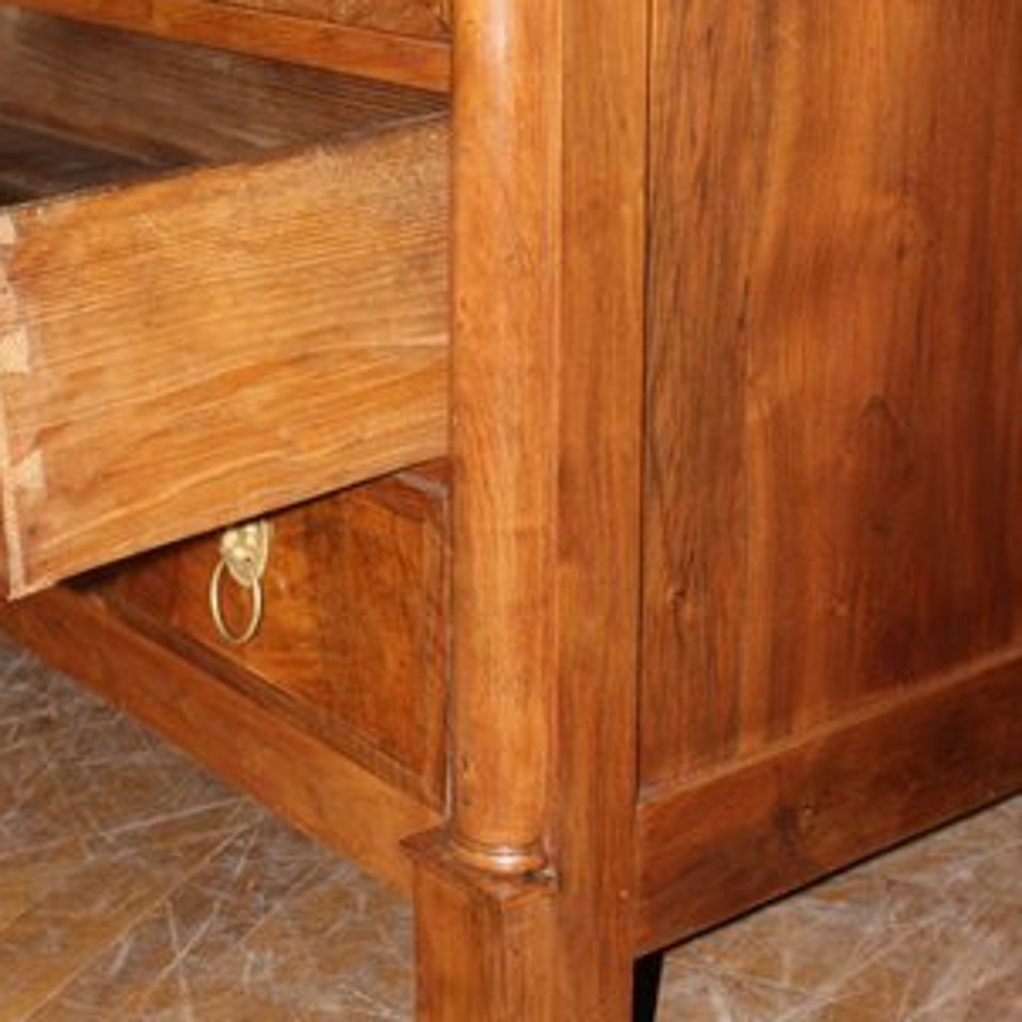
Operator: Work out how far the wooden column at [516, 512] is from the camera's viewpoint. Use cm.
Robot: 171.5 cm
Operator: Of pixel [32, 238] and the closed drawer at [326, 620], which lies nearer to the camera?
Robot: Pixel [32, 238]
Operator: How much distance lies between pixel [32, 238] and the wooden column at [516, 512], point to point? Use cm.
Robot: 28.1 cm
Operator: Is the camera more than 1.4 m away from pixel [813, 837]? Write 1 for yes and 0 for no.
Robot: 1
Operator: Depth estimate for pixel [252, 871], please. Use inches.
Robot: 87.1 in
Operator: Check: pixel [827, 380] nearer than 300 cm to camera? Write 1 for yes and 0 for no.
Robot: 1
